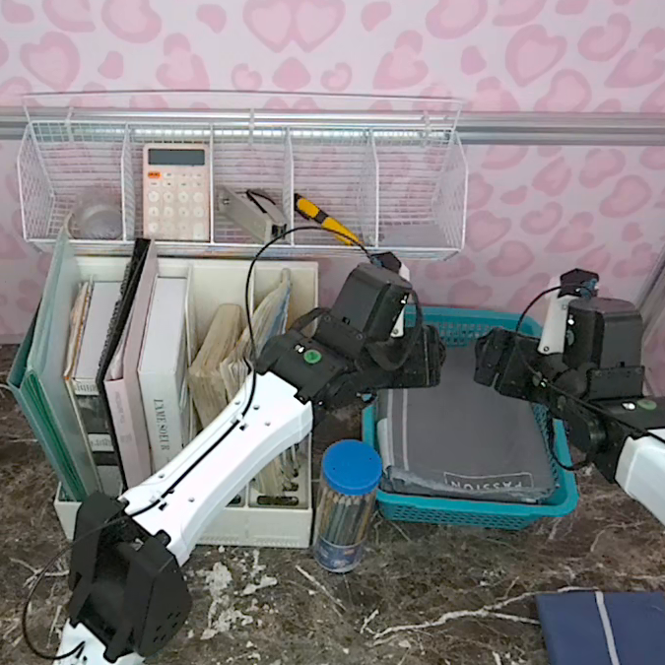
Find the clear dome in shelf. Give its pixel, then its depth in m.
(102, 222), 0.999 m
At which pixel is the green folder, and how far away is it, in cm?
(47, 381), 77.6 cm
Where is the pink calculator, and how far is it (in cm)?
(175, 175), 96.5 cm
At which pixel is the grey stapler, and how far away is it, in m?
(252, 211), 1.009 m
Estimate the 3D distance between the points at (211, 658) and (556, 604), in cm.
43.8
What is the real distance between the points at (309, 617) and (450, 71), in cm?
71.7
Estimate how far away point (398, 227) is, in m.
1.033
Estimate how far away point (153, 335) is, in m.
0.871
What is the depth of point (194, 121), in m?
0.951
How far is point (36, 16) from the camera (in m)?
0.887
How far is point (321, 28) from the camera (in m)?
0.900
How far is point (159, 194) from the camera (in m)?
0.966
